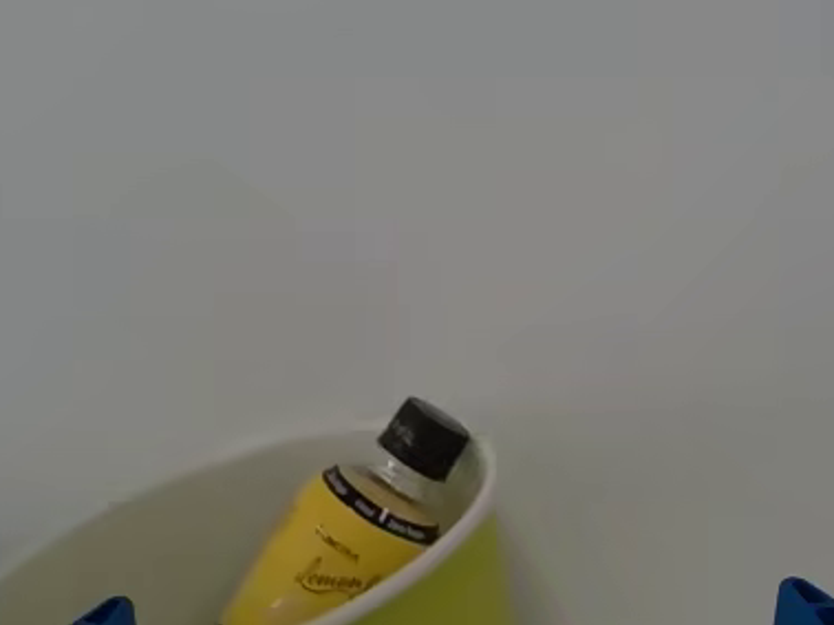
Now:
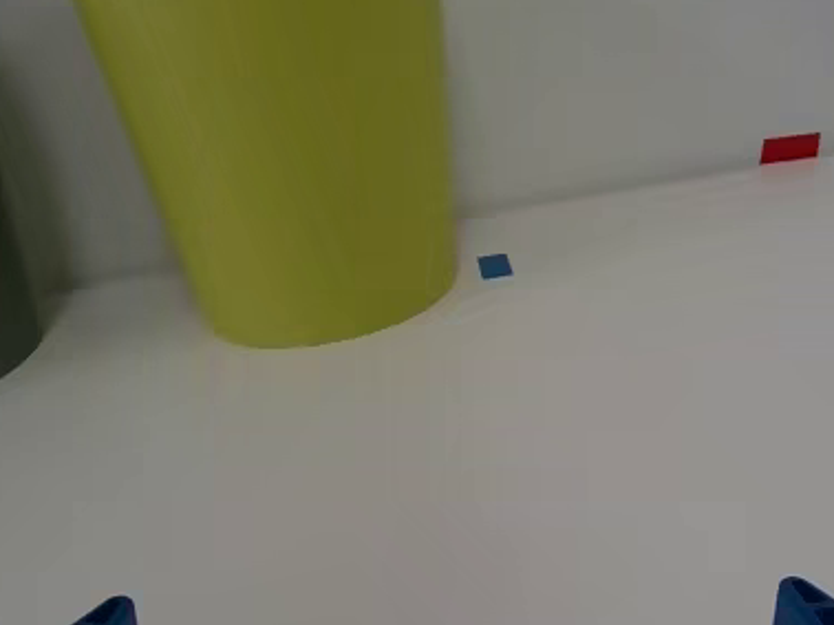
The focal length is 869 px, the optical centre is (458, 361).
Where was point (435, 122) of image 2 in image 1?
out of view
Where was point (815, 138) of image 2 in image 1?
out of view
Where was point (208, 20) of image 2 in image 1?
out of view
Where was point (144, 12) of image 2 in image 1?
out of view
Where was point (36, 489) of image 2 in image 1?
out of view
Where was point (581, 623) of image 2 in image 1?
out of view
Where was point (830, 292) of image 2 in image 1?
out of view
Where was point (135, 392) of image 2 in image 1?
out of view
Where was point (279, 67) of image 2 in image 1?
out of view
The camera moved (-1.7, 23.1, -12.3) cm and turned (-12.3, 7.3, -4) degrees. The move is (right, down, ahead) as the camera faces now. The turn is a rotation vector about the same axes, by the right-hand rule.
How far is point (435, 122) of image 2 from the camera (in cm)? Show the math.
Same point in image 1: out of view, so can't triangulate
Depth by eye ≈ 46.9 cm
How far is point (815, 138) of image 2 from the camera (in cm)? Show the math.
Same point in image 1: out of view, so can't triangulate
Depth by eye ≈ 64.0 cm
